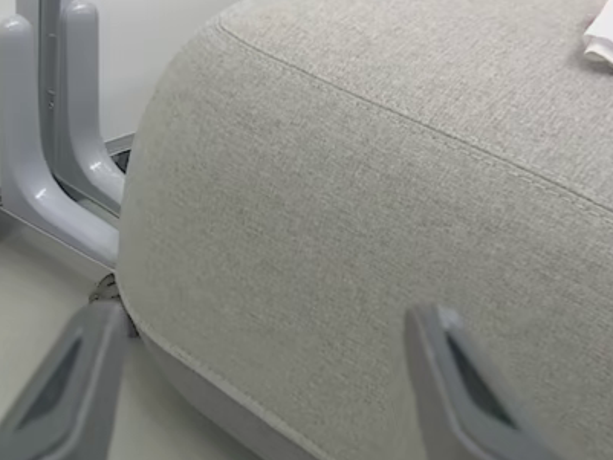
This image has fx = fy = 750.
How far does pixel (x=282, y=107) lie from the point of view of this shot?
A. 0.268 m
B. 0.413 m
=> B
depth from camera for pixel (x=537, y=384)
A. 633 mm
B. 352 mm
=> B
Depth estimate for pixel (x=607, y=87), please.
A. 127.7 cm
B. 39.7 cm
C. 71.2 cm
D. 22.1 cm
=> B
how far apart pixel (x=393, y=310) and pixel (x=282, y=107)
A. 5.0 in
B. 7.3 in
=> A
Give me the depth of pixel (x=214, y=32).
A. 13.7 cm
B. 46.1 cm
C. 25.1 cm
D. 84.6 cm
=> B
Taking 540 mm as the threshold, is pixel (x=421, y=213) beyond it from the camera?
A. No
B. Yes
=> A
